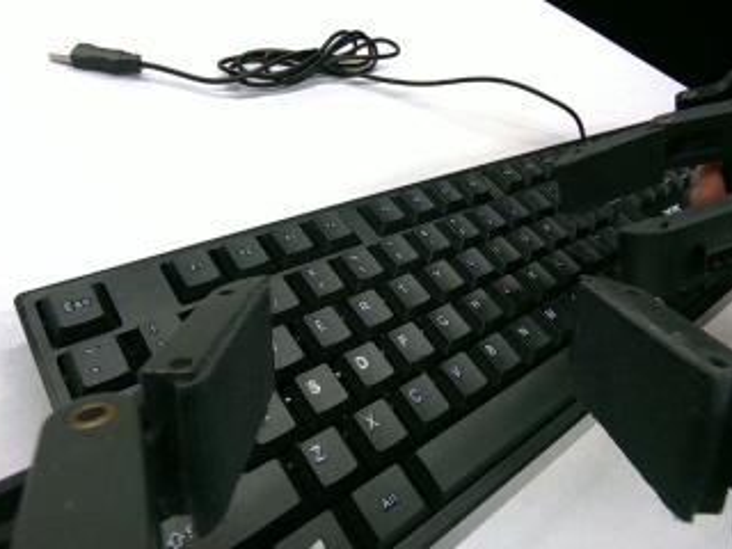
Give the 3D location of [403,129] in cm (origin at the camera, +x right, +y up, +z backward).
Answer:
(2.4, 9.3, -31.7)

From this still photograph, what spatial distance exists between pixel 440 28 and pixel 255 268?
1.219ft

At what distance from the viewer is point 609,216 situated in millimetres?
263

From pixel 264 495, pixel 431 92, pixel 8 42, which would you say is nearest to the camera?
pixel 264 495

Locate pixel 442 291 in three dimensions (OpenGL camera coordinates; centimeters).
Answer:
(3.0, -0.7, -19.5)

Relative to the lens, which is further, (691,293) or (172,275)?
(691,293)

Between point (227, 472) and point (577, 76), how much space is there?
1.600 ft

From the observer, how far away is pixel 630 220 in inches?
10.49

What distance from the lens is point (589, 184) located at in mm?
190

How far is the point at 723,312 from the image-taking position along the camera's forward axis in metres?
0.267

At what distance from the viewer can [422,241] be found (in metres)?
0.212

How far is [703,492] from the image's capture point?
6.8 centimetres

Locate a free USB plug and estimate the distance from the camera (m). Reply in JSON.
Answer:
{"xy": [92, 56], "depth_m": 0.276}

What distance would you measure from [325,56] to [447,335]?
0.753 feet

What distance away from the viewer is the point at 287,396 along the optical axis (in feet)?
0.517

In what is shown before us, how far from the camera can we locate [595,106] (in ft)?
1.372

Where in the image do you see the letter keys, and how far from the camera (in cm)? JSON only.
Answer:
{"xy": [426, 378], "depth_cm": 16.8}

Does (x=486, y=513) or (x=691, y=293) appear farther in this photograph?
(x=691, y=293)

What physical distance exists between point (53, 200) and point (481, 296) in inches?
7.18
